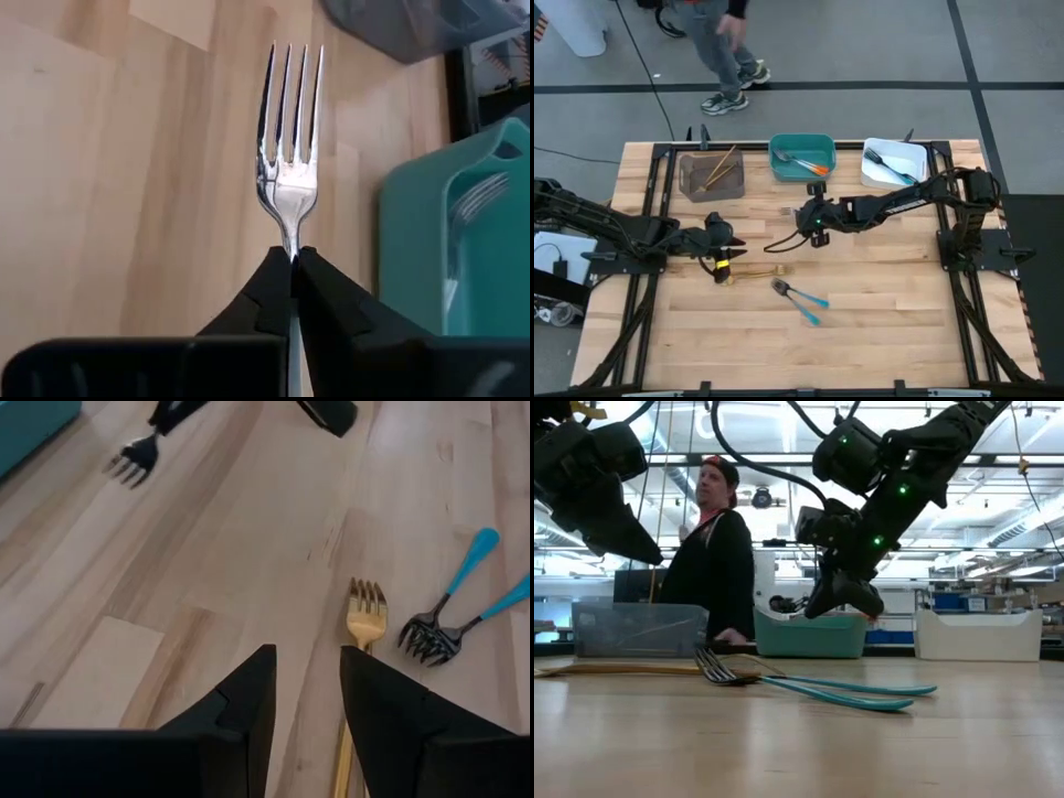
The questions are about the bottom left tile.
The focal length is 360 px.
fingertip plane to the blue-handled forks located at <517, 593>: 169 mm
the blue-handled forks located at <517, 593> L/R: Right
